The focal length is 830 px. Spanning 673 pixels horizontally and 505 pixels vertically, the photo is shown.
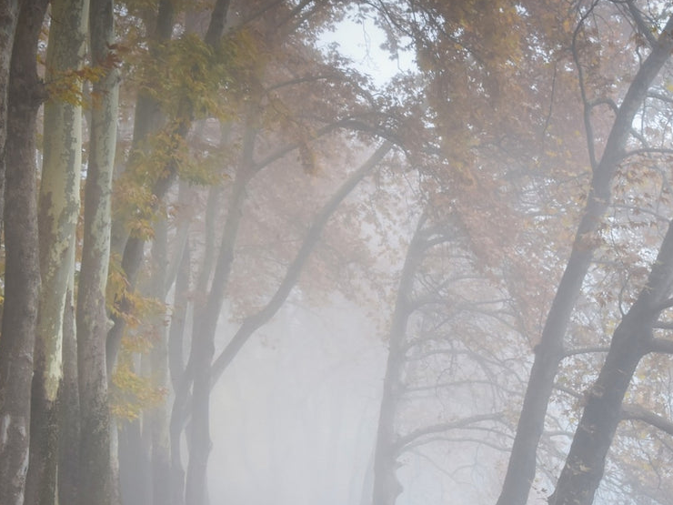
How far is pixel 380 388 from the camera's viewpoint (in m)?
45.5

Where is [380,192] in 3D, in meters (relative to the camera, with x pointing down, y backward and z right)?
(-1.69, -23.86, 1.22)

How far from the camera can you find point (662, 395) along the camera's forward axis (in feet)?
68.2

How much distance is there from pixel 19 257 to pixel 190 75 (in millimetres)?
4330

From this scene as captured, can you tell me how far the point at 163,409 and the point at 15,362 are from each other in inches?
439

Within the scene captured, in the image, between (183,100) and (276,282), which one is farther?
(276,282)

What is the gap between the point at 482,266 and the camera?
19.7 metres

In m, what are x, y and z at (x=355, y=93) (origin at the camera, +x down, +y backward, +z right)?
(-3.48, -18.46, 0.39)

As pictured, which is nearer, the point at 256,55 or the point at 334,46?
the point at 256,55

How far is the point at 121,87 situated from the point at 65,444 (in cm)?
624

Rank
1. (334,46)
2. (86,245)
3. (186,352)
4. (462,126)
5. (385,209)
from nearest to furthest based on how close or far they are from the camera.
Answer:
(86,245)
(462,126)
(334,46)
(385,209)
(186,352)

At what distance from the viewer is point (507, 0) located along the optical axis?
13072 millimetres

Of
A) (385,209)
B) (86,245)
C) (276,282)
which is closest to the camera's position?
(86,245)

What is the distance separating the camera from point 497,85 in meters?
14.3

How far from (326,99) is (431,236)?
7.06 metres

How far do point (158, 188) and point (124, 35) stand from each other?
2.62 metres

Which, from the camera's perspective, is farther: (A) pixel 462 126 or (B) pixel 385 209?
(B) pixel 385 209

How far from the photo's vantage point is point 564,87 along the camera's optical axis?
17.0m

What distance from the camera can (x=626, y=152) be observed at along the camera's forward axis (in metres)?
15.3

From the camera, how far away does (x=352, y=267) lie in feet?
88.9

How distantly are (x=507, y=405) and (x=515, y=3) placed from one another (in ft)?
39.7

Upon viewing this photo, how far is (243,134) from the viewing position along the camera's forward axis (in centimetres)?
2032

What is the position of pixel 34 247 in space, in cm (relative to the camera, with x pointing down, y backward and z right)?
(-5, -835, -309)
